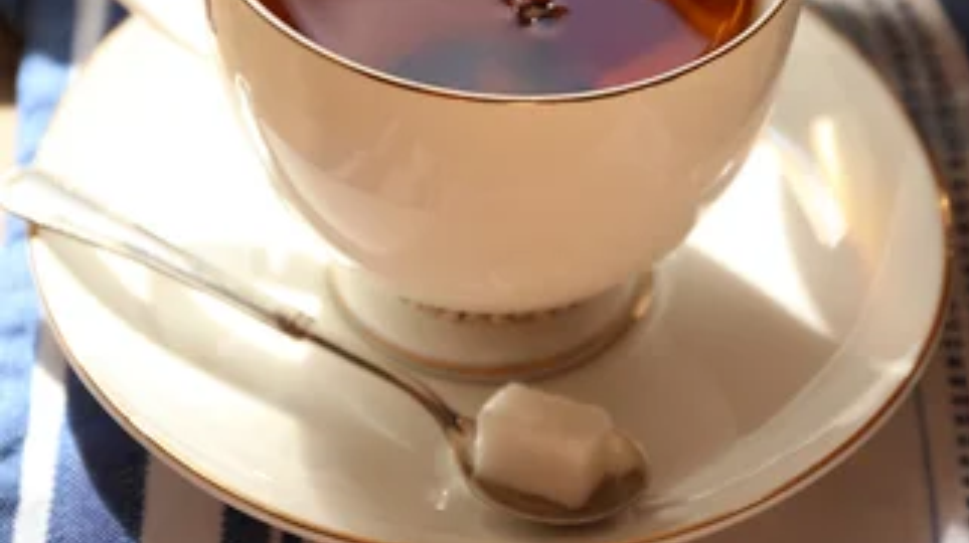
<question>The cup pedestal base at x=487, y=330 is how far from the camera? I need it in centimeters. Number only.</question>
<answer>55.3</answer>
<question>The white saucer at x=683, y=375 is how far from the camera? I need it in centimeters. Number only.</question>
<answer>54.9</answer>
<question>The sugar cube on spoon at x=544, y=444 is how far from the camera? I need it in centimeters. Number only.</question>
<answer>51.4</answer>
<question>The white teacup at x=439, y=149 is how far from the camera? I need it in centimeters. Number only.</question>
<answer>50.5</answer>
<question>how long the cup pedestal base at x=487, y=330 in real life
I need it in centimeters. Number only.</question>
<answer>4.9</answer>
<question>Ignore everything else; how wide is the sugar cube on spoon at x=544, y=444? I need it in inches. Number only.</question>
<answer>0.6</answer>
